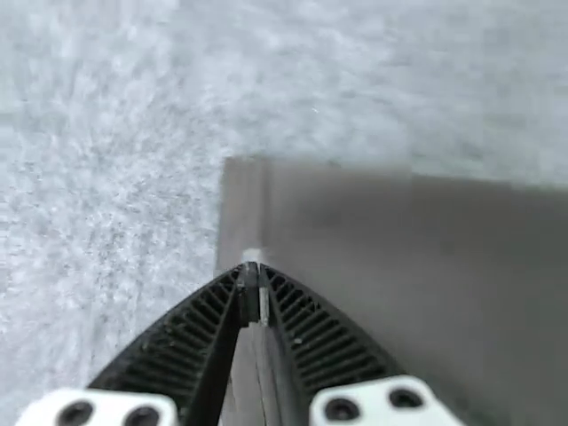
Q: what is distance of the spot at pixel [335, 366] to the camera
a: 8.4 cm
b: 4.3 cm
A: a
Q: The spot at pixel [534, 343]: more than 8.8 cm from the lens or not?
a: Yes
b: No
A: a
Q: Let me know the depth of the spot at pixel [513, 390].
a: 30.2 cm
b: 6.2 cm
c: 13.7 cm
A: c
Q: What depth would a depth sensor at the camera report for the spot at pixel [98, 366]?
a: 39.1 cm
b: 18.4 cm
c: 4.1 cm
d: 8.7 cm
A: b
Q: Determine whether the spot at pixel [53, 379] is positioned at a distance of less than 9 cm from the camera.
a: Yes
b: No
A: b
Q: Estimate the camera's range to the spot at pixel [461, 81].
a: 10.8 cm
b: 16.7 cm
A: b
